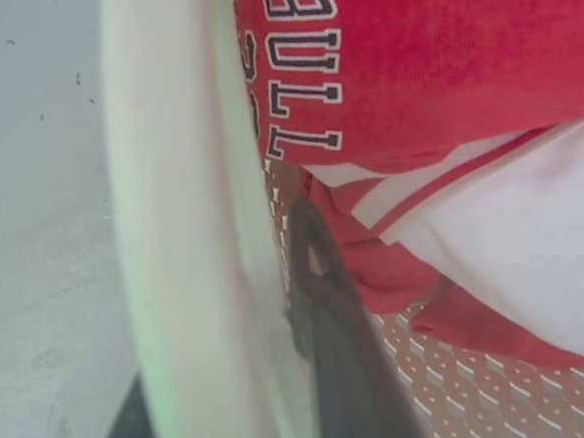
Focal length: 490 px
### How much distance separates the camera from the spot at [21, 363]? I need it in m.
roughly 0.246 m

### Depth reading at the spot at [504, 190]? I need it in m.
roughly 0.154 m

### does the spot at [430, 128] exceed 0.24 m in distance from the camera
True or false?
false

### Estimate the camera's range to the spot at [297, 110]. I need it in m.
roughly 0.151 m

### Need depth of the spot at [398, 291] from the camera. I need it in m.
roughly 0.197 m

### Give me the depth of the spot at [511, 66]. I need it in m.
roughly 0.131 m

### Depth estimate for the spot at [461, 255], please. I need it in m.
roughly 0.166 m

